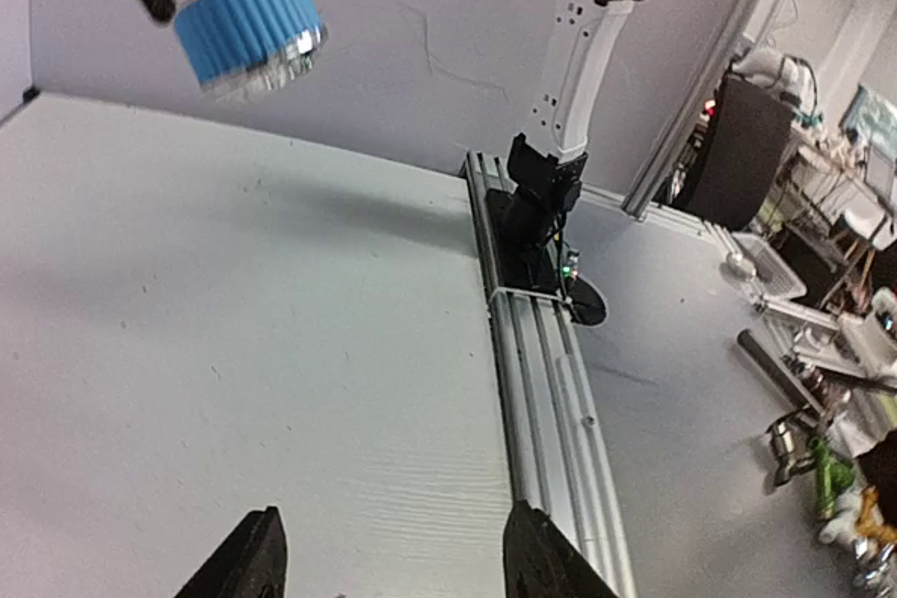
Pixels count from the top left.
Input: Are my finger tips less than 30 centimetres off from the spot @ (x=245, y=17)? Reply YES or NO.
Output: YES
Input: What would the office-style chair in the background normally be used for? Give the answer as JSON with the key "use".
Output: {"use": "sitting"}
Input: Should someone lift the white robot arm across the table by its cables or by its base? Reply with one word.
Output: Base
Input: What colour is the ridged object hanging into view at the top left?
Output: Bright blue
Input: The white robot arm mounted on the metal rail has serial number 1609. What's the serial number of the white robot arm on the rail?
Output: 1609
